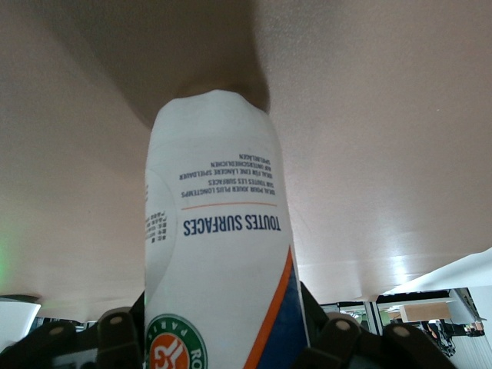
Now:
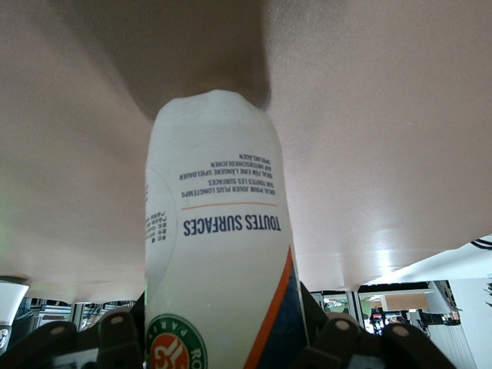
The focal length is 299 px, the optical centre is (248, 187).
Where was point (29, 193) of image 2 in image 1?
[37, 206]
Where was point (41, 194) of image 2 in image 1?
[48, 208]
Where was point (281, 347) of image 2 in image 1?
moved
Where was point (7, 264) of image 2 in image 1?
[19, 282]
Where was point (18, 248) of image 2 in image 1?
[29, 265]
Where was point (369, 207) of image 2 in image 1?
[383, 210]
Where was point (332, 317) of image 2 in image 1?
on the gripper
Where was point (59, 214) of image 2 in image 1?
[67, 227]
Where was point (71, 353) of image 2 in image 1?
on the gripper
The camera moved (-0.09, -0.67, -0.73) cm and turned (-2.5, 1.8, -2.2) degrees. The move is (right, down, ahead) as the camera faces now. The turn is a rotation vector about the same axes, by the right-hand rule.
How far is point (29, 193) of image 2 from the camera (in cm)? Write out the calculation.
In image 1: (37, 206)
Lens distortion: small
Corrected for the turn = (37, 206) rotated by (2.5, -1.8, 2.2) degrees = (23, 185)
Shift in y = 185 - 193 = -8 px, too small to triangulate
Depth ≈ 26.8 cm
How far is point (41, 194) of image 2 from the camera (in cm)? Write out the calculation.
In image 1: (48, 208)
Lens distortion: small
Corrected for the turn = (48, 208) rotated by (2.5, -1.8, 2.2) degrees = (34, 187)
Shift in x = 34 - 41 = -7 px, too small to triangulate
Depth ≈ 27.1 cm
